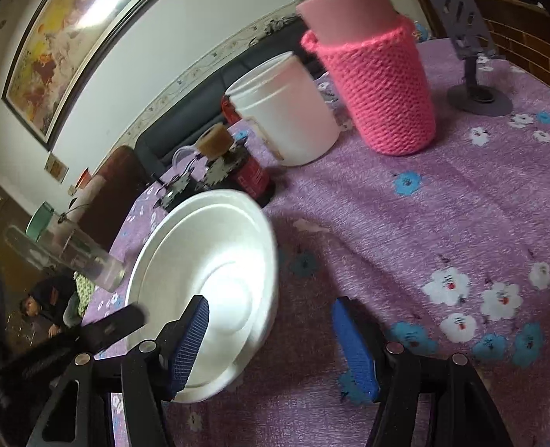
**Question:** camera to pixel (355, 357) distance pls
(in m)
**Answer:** 0.079

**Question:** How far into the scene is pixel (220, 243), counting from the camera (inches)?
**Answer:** 7.5

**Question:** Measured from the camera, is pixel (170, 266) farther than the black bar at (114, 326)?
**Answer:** yes

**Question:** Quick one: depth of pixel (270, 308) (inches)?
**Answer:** 4.2

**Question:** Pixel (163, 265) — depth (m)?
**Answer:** 0.191

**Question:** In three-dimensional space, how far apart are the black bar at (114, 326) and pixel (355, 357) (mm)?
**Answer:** 139

